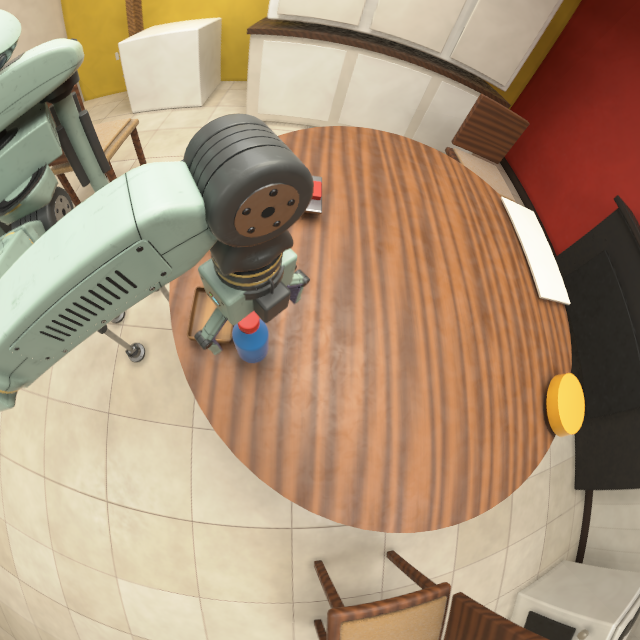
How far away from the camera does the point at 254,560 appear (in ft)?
2.95

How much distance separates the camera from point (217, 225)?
0.14 metres

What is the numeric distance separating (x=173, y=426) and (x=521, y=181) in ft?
12.84

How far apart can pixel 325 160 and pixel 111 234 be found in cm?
82.0

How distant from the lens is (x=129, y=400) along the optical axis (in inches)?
41.56

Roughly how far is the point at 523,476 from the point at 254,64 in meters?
2.73

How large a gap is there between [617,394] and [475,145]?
6.583ft

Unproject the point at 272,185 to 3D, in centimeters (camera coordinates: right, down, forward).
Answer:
(-2.5, -7.0, 13.2)

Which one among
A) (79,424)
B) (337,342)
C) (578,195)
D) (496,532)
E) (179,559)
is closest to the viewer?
(337,342)

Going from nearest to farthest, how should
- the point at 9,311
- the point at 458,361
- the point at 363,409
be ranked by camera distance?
the point at 9,311, the point at 363,409, the point at 458,361

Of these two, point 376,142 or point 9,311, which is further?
point 376,142

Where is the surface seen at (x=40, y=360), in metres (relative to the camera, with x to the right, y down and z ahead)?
(-0.199, 0.029, 0.125)

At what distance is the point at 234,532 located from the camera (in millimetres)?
939

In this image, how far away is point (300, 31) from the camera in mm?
1188

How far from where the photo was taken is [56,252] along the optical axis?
10.3 cm

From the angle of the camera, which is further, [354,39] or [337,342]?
[354,39]

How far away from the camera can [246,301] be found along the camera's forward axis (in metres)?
0.25

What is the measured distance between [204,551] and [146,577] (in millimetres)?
395

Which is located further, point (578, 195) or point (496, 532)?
point (578, 195)

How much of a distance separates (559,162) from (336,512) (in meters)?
3.42

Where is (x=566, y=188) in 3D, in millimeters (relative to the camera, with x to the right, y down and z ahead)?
(2450, -1307, 1766)

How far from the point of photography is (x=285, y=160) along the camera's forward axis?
0.412 ft

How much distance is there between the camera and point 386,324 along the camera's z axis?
60.1 centimetres
